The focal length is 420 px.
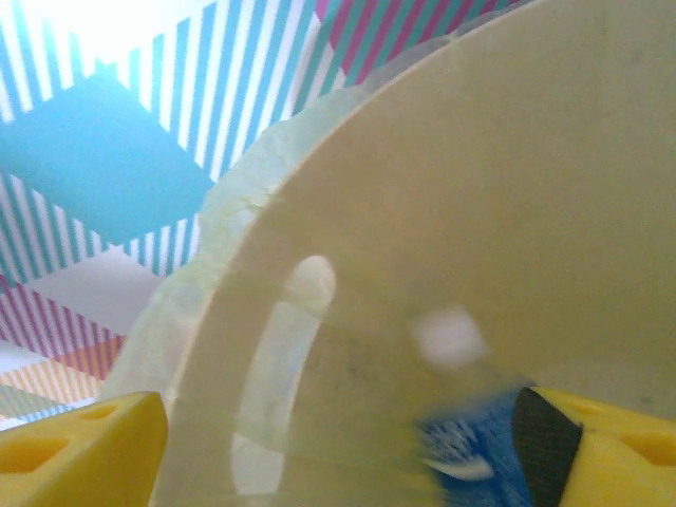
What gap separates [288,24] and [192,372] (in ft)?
0.44

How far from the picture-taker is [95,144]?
198mm

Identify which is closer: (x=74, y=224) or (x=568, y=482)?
(x=568, y=482)

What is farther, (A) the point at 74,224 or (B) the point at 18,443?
(A) the point at 74,224

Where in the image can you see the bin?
(455, 191)

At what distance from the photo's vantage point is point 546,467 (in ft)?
0.26

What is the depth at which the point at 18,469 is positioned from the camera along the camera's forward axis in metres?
0.07

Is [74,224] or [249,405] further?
[74,224]

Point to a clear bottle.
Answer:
(455, 449)

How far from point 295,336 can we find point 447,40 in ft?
0.43

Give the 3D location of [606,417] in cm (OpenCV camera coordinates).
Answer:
(4.9, 2.9, 7.3)

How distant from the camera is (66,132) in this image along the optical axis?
0.630 feet

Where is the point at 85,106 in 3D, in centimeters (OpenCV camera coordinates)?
(-11.0, -6.6, 18.3)

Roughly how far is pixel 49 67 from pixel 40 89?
13mm

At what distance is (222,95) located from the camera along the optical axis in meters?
0.18

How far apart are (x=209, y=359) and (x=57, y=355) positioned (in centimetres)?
32.1

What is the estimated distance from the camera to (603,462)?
6.3 cm

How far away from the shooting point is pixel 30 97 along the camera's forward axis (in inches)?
7.01

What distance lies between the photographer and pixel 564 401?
8.0cm
